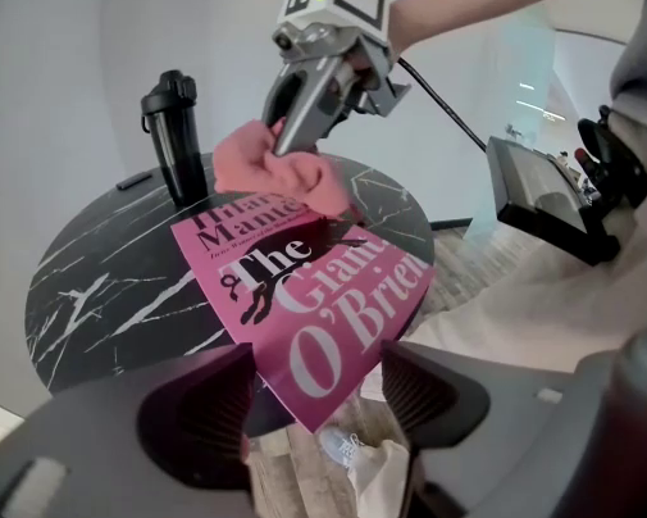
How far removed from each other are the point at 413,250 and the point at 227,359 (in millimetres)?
234

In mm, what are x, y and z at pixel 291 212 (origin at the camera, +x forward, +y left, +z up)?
(228, 39, 57)

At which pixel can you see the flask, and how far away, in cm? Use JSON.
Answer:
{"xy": [173, 135], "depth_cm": 21.6}

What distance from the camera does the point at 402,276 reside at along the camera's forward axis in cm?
16.1

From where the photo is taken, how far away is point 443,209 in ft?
4.43

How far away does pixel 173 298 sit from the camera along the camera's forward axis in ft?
0.52

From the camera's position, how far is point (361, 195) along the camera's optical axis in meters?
0.34

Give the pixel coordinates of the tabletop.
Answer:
(100, 292)

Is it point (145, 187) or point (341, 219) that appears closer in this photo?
point (341, 219)

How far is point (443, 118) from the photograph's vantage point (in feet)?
2.78

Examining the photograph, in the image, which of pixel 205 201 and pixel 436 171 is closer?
pixel 205 201

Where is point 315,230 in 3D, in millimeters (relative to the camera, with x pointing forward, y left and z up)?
(203, 8, 31)

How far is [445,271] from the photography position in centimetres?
112.7

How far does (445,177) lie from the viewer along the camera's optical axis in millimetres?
1139

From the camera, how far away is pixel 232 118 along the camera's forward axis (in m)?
0.65

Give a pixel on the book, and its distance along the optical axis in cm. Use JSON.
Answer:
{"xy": [305, 292], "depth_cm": 14.3}

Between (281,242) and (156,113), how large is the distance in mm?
276

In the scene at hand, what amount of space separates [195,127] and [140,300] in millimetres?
276

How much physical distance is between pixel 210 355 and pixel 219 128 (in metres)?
0.93
